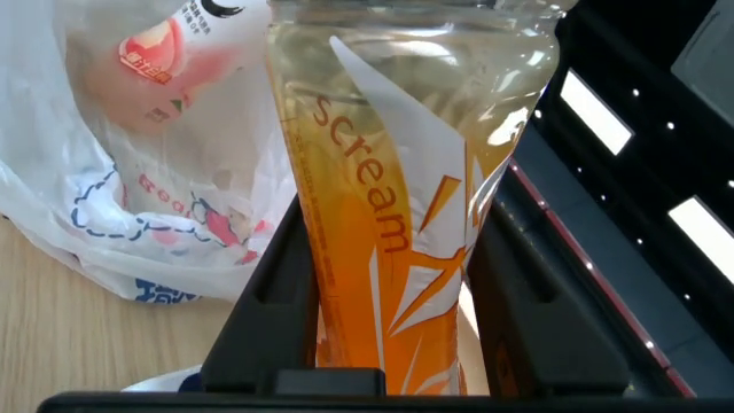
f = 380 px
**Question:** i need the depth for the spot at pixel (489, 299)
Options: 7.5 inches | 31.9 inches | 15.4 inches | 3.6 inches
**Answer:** 3.6 inches

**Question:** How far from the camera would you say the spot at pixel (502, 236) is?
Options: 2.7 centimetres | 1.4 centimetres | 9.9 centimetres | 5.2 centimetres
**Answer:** 9.9 centimetres

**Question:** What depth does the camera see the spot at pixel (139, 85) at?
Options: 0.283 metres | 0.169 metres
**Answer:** 0.283 metres

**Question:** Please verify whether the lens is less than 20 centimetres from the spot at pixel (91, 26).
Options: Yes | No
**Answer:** No

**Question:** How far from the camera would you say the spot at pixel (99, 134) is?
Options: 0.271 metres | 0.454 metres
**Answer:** 0.271 metres

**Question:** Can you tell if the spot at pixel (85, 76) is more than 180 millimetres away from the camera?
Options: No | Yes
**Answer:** Yes

